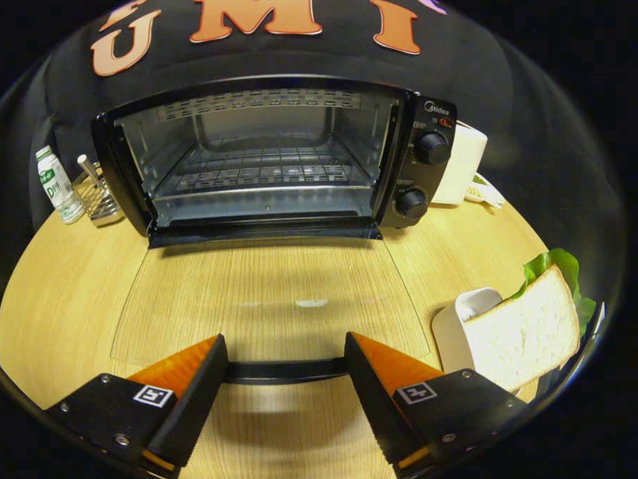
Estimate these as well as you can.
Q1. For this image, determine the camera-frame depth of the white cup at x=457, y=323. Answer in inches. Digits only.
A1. 6.0

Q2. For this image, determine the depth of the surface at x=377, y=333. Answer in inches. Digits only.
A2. 7.4

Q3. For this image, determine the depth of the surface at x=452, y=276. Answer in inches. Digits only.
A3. 9.9

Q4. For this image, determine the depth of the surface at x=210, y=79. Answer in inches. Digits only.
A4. 4.6

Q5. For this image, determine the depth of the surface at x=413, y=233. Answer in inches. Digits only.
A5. 12.2

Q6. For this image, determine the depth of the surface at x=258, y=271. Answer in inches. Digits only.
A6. 9.0

